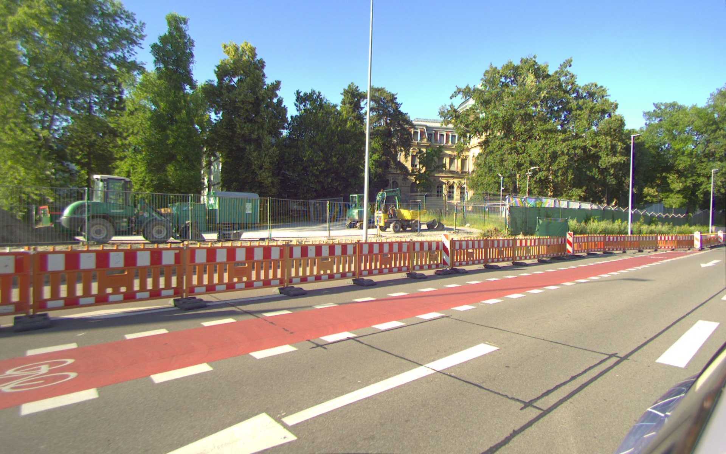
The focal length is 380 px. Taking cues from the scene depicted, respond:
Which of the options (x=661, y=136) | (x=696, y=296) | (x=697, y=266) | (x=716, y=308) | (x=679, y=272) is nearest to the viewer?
(x=716, y=308)

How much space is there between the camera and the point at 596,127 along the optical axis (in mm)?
52285

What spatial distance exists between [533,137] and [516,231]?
98.1 feet

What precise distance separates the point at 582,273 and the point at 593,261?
474cm

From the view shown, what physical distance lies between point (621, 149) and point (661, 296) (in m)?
43.4

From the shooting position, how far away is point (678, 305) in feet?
23.8

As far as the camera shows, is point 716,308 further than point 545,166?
No

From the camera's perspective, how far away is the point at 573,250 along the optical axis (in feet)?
62.2

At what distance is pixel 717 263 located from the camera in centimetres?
1553

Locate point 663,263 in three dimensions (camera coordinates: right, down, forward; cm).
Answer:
(1232, 161, 1516)

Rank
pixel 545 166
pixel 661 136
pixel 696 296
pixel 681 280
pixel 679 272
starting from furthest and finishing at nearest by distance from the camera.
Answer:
1. pixel 661 136
2. pixel 545 166
3. pixel 679 272
4. pixel 681 280
5. pixel 696 296

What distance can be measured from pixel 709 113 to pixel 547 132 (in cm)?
2830

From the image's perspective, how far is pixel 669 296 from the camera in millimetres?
8112

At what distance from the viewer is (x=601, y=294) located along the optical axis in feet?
27.5

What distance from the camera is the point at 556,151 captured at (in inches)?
1684

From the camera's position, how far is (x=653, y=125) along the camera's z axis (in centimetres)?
6050

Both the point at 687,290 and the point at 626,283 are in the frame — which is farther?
the point at 626,283

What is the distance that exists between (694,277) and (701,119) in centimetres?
6036

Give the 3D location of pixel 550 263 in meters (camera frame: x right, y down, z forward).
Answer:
(7.92, 1.60, 15.46)

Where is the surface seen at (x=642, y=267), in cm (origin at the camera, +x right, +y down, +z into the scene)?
(1065, 161, 1406)

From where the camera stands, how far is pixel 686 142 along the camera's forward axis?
55493 millimetres

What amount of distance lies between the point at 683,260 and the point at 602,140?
32812 mm

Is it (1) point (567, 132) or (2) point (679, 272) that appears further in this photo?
(1) point (567, 132)
